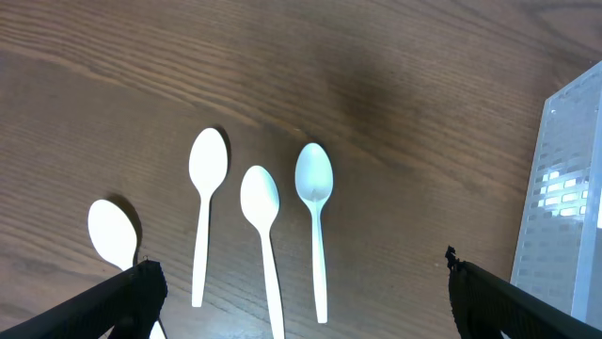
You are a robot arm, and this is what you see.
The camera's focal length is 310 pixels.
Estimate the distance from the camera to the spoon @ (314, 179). 30.1cm
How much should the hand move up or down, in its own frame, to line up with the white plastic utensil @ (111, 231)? 10.3cm down
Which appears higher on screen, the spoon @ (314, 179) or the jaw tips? the spoon @ (314, 179)
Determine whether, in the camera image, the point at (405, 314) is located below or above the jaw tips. below
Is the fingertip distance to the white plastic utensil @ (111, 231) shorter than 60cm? yes
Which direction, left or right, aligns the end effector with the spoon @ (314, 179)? right
